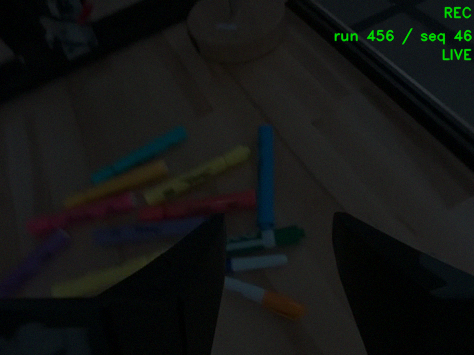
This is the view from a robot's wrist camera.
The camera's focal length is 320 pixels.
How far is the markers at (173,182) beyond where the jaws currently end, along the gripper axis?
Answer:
22.1 cm
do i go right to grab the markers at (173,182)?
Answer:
Nope
